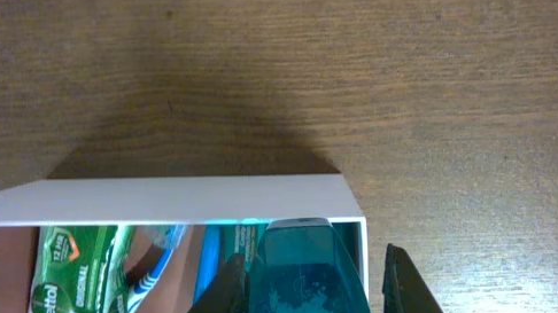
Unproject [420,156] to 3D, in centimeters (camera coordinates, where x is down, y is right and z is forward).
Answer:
(0.0, 8.7, 22.5)

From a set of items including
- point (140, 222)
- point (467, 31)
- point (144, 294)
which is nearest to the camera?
point (140, 222)

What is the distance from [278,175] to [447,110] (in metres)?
0.110

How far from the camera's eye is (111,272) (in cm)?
21.4

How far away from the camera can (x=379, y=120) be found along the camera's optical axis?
0.224 metres

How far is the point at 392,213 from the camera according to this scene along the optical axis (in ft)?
0.758

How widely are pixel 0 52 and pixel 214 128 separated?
0.145m

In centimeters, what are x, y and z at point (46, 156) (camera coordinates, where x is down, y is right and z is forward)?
(0.0, -14.9, 24.3)

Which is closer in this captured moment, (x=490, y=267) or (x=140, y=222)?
(x=140, y=222)

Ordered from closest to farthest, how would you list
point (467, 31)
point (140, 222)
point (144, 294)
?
point (140, 222)
point (467, 31)
point (144, 294)

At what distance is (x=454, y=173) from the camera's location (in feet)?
0.738

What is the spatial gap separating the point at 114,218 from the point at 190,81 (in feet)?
0.348

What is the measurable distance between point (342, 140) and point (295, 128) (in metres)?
0.030

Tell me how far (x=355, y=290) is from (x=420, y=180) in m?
0.171

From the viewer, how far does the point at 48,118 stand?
0.240 meters

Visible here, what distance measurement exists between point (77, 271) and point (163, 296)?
5.9 cm

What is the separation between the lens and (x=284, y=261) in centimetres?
8.6

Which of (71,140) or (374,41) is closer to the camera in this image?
(374,41)

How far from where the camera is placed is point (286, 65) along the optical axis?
224 mm

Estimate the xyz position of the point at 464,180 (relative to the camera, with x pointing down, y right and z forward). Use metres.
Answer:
(0.015, 0.114, 0.225)

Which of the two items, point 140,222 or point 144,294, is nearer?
point 140,222

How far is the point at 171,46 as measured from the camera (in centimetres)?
22.8

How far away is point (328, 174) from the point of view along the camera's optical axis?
8.88 inches
